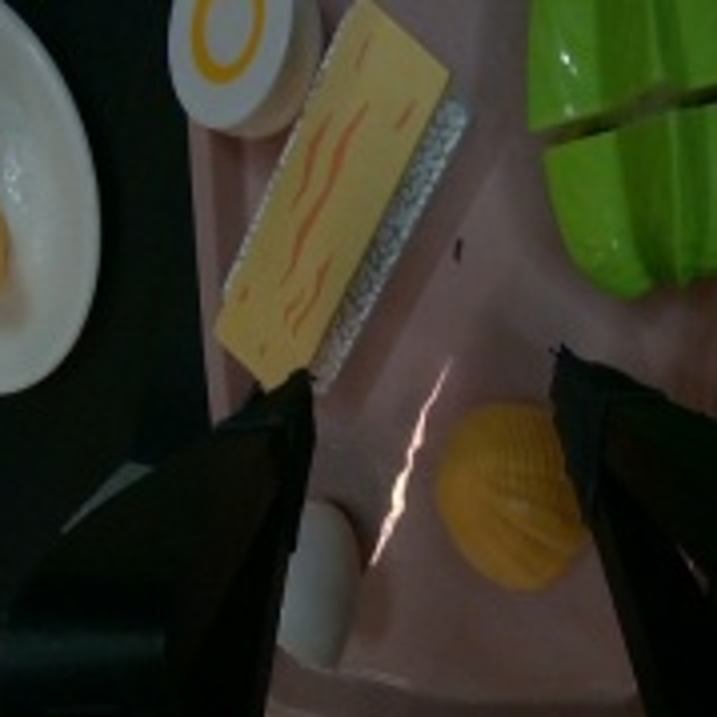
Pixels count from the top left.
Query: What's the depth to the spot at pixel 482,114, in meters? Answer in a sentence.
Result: The spot at pixel 482,114 is at a depth of 0.168 m.
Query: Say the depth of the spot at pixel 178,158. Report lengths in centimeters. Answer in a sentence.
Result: The spot at pixel 178,158 appears at a camera distance of 20.9 cm.
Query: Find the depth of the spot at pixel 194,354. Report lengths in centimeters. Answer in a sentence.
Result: The z-distance from the camera to the spot at pixel 194,354 is 22.2 cm.
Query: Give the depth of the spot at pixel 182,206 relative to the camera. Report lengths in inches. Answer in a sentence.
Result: Along the camera's viewing axis, the spot at pixel 182,206 is 8.3 in out.
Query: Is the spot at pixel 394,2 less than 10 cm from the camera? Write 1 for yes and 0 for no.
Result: 0
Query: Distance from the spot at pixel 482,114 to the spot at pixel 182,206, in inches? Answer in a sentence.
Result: The spot at pixel 182,206 and the spot at pixel 482,114 sit about 4.0 in from each other.
